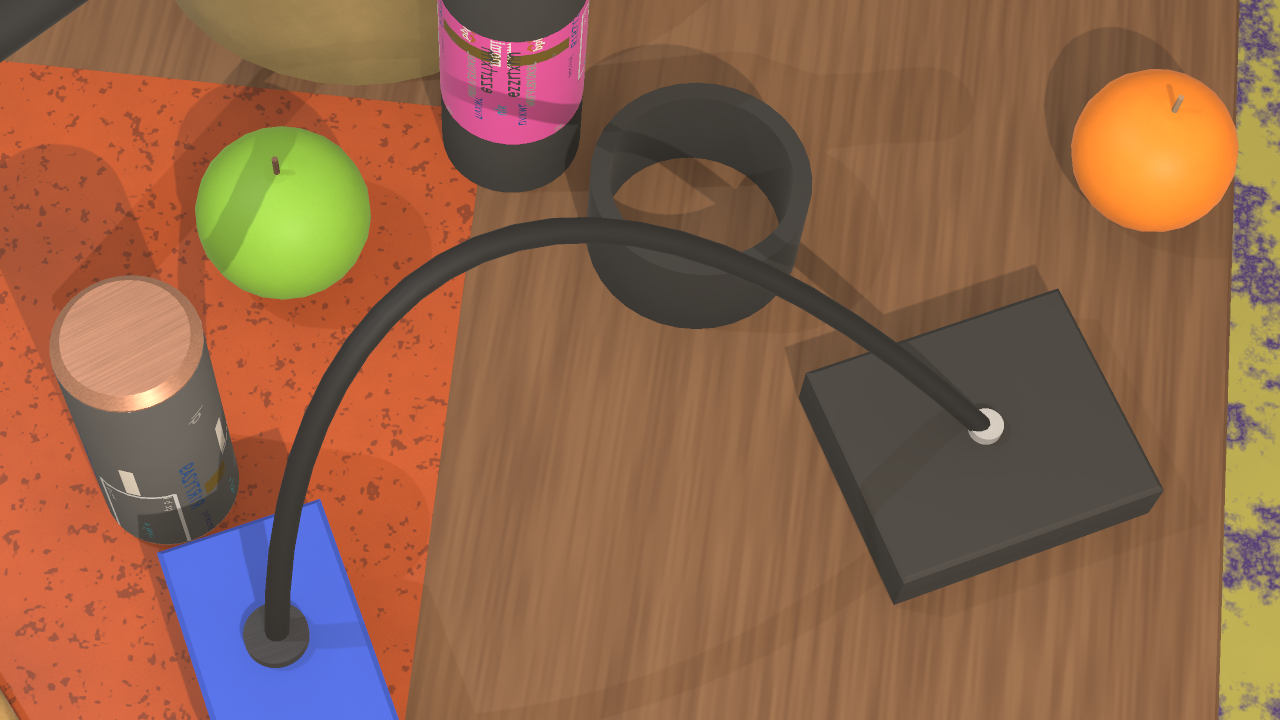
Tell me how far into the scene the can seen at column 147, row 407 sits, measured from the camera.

Measured from the camera, the can seen at column 147, row 407 is 30.7 inches away.

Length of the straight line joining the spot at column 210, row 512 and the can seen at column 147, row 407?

Between the spot at column 210, row 512 and the can seen at column 147, row 407, the distance is 4.3 inches.

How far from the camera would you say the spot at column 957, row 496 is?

The range from the camera to the spot at column 957, row 496 is 35.2 inches.

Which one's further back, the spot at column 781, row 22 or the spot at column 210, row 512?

Of the spot at column 781, row 22 and the spot at column 210, row 512, the camera is farther from the spot at column 781, row 22.

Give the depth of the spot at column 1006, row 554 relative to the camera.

The camera sees the spot at column 1006, row 554 at a depth of 35.4 inches.

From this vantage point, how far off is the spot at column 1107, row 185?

The distance from the camera to the spot at column 1107, row 185 comes out to 37.3 inches.

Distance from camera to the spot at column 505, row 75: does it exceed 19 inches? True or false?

true

